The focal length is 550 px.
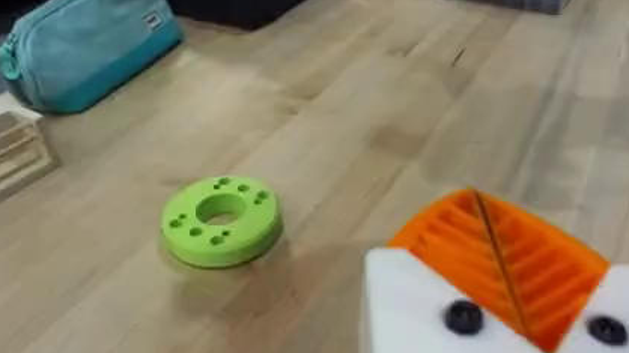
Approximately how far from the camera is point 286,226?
1.417ft

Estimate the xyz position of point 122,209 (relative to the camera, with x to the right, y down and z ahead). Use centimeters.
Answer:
(-15.6, 2.7, 45.6)

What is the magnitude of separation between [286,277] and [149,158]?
0.668ft

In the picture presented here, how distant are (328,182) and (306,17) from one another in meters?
0.390

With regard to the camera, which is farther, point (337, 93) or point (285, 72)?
point (285, 72)

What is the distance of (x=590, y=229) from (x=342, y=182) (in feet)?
0.664

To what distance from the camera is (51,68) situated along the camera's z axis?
55.9 centimetres

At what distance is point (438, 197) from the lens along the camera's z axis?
1.486 feet

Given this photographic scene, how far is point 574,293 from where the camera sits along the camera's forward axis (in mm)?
152

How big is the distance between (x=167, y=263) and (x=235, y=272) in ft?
0.169

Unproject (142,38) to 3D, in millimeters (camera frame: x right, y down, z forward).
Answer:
(-202, -162, 659)

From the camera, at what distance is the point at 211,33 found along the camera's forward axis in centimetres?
74.7

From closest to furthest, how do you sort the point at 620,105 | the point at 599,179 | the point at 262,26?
the point at 599,179
the point at 620,105
the point at 262,26

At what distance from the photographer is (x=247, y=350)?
0.340 metres

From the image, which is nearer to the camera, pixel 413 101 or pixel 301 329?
pixel 301 329

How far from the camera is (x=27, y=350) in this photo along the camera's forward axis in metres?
0.349

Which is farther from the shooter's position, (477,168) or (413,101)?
(413,101)

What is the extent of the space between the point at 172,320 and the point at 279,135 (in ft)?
0.751

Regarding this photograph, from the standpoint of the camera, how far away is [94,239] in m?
0.429

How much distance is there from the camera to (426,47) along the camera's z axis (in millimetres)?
691

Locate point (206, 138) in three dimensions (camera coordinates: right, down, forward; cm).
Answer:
(-10.4, -3.6, 53.7)

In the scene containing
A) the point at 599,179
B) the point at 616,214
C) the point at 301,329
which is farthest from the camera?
the point at 599,179

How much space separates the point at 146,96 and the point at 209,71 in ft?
0.272
